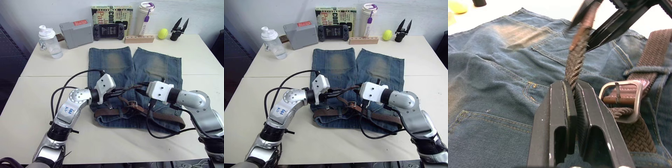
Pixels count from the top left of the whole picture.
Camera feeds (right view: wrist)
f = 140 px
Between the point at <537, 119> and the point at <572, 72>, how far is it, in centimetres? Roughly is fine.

It's about 4 centimetres.

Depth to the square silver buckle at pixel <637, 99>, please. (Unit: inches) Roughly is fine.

5 inches or so.

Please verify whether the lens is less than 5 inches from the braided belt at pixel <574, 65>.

Yes.

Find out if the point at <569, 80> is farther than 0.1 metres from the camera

No.

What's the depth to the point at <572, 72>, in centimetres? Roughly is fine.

9 centimetres.

